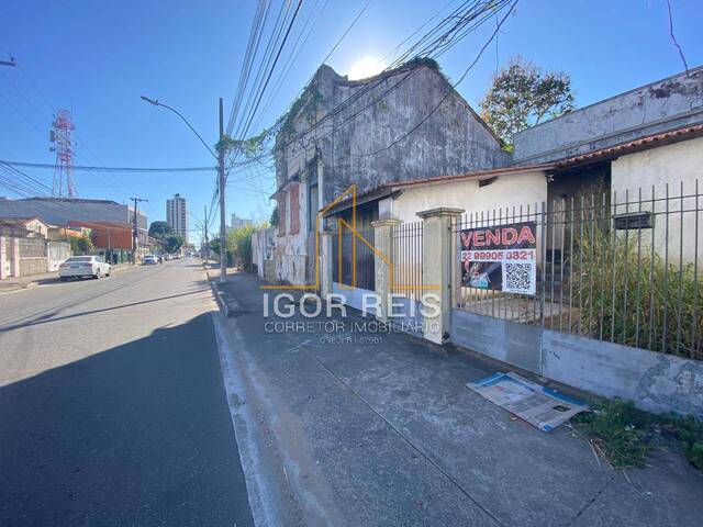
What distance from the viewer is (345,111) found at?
1044cm

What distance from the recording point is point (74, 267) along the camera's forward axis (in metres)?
17.8

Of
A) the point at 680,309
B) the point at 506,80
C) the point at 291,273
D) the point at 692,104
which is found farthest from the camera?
the point at 506,80

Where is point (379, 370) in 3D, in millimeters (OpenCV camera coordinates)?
(405, 1547, 4453)

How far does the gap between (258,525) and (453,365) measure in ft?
10.9

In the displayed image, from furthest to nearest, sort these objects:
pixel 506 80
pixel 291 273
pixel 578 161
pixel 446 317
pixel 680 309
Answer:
pixel 506 80 → pixel 291 273 → pixel 578 161 → pixel 446 317 → pixel 680 309

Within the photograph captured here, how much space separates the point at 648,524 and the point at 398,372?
2710mm

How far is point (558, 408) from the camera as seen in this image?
3207mm

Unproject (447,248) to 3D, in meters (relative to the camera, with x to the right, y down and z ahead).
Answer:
(1.60, -0.25, 5.13)

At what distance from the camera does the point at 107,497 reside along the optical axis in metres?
2.16

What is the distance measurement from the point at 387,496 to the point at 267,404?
1.87m

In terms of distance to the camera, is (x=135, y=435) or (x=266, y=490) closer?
(x=266, y=490)

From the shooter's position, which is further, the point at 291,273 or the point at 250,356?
the point at 291,273

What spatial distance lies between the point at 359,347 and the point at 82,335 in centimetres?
564

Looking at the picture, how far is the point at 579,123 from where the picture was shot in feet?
35.6

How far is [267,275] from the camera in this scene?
58.5ft

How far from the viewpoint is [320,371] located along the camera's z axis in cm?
449

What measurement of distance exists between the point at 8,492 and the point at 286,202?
1331 centimetres

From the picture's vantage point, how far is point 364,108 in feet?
34.5

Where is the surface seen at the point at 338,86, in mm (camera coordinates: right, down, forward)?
(-444, -6240, 10844)

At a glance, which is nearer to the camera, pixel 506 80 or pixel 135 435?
pixel 135 435

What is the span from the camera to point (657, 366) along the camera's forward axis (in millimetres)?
2902

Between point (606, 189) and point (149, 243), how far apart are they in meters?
71.9
